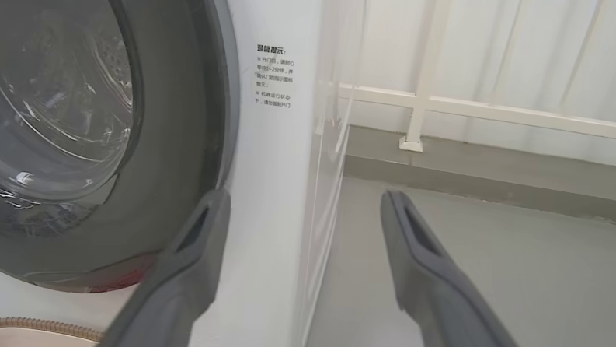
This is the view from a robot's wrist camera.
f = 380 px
Tell me: the spot at pixel (251,205) or the spot at pixel (569,287), which is nearer the camera?

the spot at pixel (251,205)

So how much further back is the spot at pixel (351,339) than the spot at pixel (41,117), then?

25.7 cm

From this vantage point, how far off is the spot at pixel (464,71)?

124.8 cm

the depth at the spot at pixel (48,113)?

42.2 cm

